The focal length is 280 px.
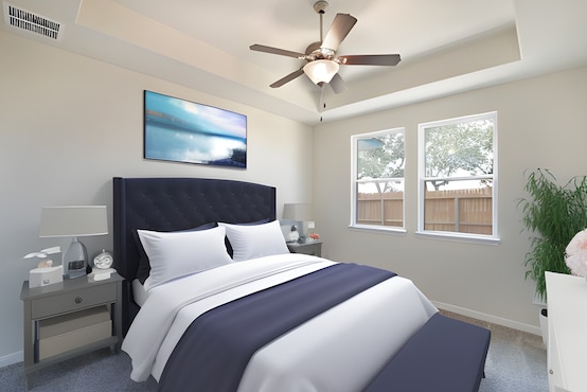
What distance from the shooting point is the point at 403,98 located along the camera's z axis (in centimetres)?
344

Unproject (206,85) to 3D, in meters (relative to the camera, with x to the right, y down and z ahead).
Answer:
(-0.98, -1.25, 3.18)

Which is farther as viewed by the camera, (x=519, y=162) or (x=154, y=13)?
(x=519, y=162)

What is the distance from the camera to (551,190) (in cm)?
259

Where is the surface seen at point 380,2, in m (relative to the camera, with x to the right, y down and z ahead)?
(0.70, -1.55, 2.23)

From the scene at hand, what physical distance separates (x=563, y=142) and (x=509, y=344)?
2003 mm

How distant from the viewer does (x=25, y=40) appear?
2.31 meters

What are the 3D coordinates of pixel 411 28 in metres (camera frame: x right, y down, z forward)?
(1.09, -1.54, 2.55)

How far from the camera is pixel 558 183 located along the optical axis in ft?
8.77

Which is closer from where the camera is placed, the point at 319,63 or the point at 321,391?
the point at 321,391

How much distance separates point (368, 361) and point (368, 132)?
10.7 feet

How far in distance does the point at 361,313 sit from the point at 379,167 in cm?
277

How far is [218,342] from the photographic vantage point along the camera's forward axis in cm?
146

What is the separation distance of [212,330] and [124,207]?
1660 millimetres

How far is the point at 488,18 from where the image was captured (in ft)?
7.79

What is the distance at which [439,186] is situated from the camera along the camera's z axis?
3.54m

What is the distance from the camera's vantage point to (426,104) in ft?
11.6

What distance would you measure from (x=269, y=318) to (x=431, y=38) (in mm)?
2898

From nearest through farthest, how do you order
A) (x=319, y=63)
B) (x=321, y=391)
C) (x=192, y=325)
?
1. (x=321, y=391)
2. (x=192, y=325)
3. (x=319, y=63)

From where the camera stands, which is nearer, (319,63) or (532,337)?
(319,63)

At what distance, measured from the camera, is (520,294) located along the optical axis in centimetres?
286

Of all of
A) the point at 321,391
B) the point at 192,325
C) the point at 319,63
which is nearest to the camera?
the point at 321,391

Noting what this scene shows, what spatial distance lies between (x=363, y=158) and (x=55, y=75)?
12.0 ft
